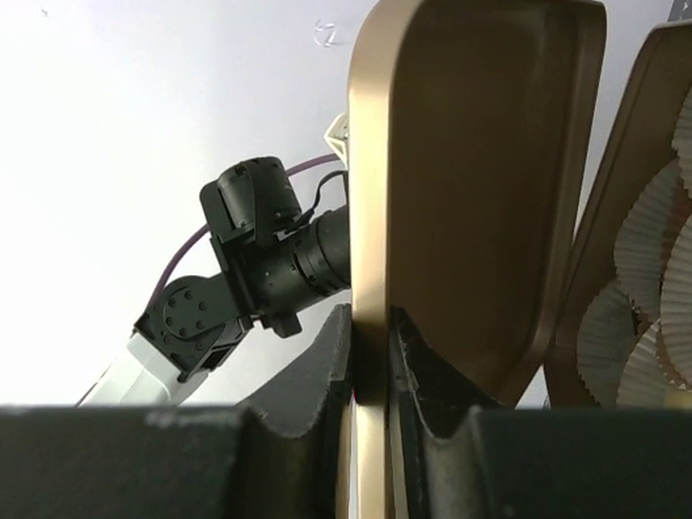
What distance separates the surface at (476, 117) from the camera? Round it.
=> 0.18 metres, roughly.
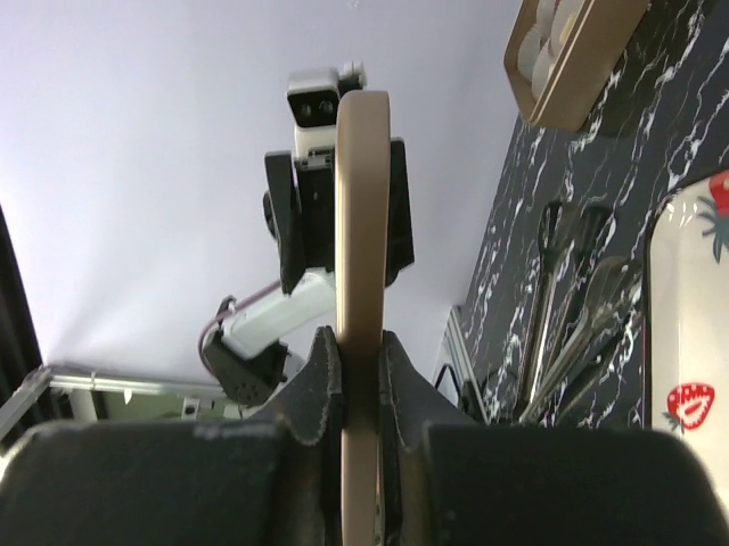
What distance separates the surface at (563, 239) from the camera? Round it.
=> 0.52 metres, roughly.
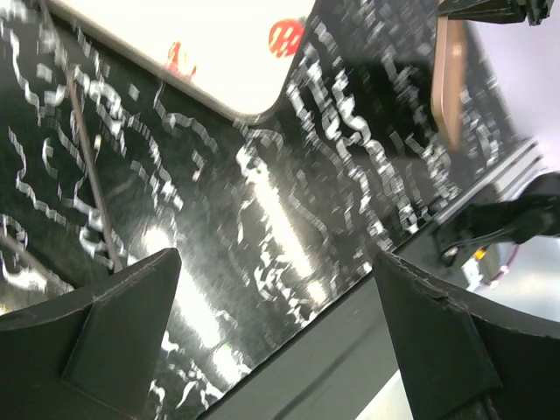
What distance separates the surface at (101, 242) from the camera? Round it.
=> 0.29 metres, roughly.
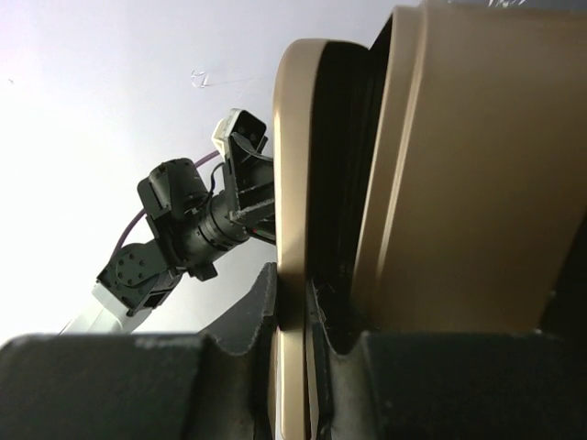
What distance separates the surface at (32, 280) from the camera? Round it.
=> 0.64 metres, roughly.
